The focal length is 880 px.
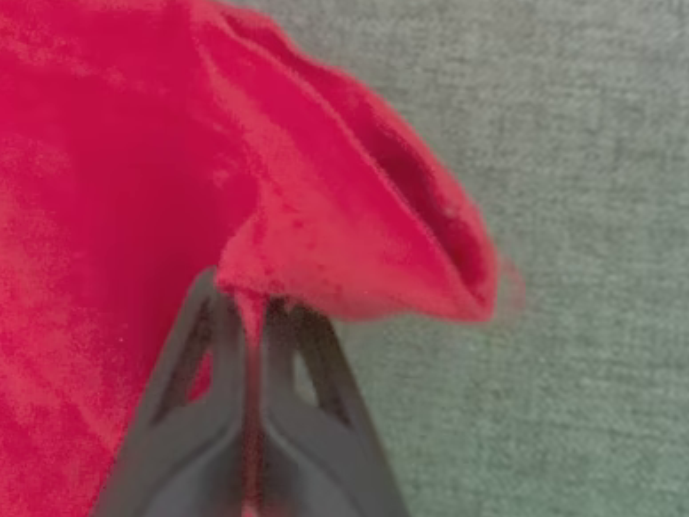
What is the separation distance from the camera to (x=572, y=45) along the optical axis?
0.131m

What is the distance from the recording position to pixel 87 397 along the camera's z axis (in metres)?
0.121

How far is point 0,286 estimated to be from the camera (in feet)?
0.402

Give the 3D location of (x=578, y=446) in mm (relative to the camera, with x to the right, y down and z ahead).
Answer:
(31, 25, 130)

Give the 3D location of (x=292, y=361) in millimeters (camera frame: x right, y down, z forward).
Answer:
(-5, 10, 87)

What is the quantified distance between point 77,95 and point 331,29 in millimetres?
39

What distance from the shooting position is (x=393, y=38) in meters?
0.130

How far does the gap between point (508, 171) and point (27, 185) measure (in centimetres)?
6.9

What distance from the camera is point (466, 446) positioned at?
0.424 feet

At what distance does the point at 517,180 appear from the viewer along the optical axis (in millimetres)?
130

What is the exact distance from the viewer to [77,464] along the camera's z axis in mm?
120

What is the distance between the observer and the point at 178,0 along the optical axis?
0.117 meters

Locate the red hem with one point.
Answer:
(347, 208)

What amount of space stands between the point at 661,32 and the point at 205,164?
0.227ft
